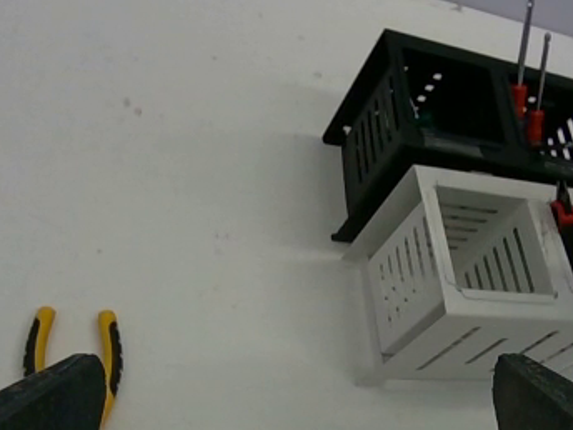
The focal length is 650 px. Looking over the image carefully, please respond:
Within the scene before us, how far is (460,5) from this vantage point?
765mm

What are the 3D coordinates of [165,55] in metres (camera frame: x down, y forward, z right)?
(-0.133, 0.577, -0.101)

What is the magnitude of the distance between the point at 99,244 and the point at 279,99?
21.8 centimetres

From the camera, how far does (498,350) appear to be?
410 millimetres

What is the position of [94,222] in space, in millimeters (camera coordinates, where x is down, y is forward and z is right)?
(6, 470, -135)

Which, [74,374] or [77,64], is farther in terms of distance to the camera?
[77,64]

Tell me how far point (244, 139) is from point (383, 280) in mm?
183

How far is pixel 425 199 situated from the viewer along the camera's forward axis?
40.5cm

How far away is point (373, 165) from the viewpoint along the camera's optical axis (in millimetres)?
476

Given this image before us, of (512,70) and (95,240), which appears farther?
(512,70)

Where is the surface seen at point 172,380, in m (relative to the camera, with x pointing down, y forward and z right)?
(0.109, 0.423, -0.075)

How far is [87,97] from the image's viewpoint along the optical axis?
0.528 m

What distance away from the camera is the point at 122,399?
40.7 centimetres

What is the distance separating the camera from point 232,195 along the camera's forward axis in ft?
1.706

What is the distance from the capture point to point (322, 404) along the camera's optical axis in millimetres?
445

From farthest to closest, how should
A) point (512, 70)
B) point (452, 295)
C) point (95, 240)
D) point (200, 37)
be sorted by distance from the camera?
point (200, 37), point (512, 70), point (95, 240), point (452, 295)

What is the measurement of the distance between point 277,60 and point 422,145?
0.768ft

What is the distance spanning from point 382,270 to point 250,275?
0.325ft

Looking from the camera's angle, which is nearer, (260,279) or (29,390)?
(29,390)

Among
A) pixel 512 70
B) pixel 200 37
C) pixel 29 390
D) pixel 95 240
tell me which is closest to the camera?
pixel 29 390

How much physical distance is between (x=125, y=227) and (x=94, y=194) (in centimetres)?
3.4

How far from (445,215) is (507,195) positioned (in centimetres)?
4.2

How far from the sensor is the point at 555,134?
21.15 inches
